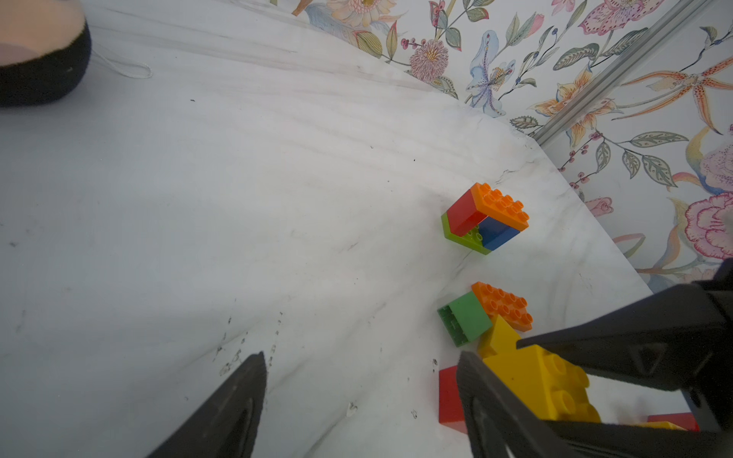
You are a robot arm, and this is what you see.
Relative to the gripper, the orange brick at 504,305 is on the right.
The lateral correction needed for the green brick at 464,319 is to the right.
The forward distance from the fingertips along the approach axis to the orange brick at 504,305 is 12.2 centimeters.
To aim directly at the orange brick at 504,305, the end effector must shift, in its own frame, down.
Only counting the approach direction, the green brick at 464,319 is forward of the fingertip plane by 9.2 centimeters.
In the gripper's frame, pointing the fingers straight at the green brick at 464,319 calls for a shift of 8.3 centimeters to the right and 7.3 centimeters down.
